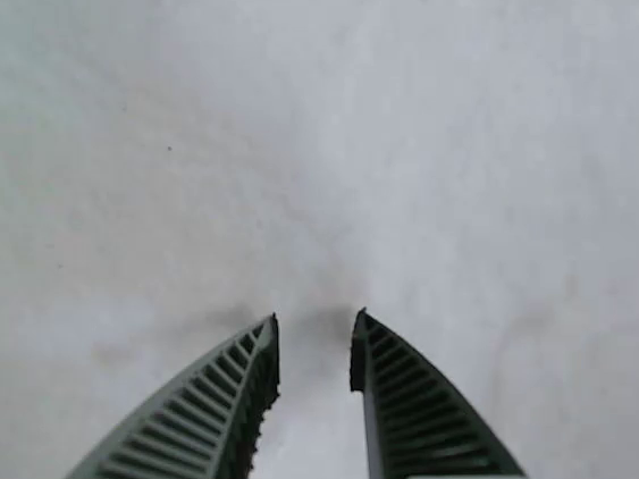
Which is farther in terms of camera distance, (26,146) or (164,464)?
(26,146)

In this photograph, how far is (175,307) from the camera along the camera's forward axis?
12.7 centimetres

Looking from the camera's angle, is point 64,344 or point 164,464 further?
point 64,344

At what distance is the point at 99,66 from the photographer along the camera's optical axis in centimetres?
12.0

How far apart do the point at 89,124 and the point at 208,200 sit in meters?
0.03

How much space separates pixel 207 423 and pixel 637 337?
4.31 inches

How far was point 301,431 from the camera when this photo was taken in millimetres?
133

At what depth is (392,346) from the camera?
0.11 meters

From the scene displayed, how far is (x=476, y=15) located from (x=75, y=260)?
0.11 m

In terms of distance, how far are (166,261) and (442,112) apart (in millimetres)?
76

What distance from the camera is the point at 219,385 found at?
0.10 m

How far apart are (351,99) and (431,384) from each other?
0.219 feet

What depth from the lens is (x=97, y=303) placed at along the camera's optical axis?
0.13m

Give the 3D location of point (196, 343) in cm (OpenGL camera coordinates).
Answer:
(-3.1, -2.6, -12.9)

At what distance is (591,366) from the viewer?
0.13 m

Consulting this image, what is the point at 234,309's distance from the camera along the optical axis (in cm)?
12.8

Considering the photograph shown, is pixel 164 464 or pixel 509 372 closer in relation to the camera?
pixel 164 464

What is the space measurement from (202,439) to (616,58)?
0.405 ft

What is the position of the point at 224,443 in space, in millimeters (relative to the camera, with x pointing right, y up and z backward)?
(-16, -34, -84)

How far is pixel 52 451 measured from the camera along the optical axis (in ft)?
0.43

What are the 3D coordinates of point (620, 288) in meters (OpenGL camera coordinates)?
(0.075, -0.012, -0.130)
